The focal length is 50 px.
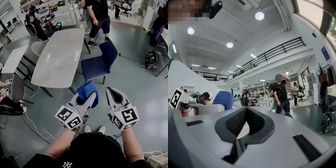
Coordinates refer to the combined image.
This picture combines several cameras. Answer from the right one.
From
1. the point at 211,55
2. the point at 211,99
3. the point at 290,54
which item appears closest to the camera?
the point at 290,54

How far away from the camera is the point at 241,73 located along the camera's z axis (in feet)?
15.534

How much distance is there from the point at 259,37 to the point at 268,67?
110.55 inches

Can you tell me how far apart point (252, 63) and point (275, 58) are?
6.328ft

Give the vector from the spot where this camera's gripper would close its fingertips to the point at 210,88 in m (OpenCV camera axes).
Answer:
(-3.066, 0.283, 2.910)

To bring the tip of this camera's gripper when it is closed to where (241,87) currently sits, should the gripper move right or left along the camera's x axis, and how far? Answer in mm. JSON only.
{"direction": "left", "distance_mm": 920}

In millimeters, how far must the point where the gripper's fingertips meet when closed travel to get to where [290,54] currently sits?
3125

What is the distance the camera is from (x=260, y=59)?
3409 mm

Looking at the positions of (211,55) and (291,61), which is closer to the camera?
(291,61)

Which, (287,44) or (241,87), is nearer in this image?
(287,44)

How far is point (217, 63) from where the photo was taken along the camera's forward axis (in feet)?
18.963

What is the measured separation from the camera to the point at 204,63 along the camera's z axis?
4902 mm

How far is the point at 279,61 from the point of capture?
2416 mm

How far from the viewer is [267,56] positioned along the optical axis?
303.6cm

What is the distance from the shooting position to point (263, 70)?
118.45 inches

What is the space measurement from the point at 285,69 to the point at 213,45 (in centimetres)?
718.7

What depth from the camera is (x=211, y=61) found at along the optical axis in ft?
16.891

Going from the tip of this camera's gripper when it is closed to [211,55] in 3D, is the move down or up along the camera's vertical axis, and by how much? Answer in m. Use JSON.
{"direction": "up", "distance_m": 3.454}

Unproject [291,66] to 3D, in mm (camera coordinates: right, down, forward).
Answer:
(3256, -1411, 3330)

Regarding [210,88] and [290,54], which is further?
[210,88]

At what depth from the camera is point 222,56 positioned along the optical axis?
15.994 feet

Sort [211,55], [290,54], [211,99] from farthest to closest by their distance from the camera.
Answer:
[211,55]
[211,99]
[290,54]

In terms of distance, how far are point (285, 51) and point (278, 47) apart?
1.841ft

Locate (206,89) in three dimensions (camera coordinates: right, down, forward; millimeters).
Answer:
(-3177, 436, 2705)

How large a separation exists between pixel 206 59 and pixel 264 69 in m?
7.172

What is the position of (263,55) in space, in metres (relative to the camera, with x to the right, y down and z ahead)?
(0.899, -2.078, 3.269)

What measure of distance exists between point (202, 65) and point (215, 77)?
369.3 centimetres
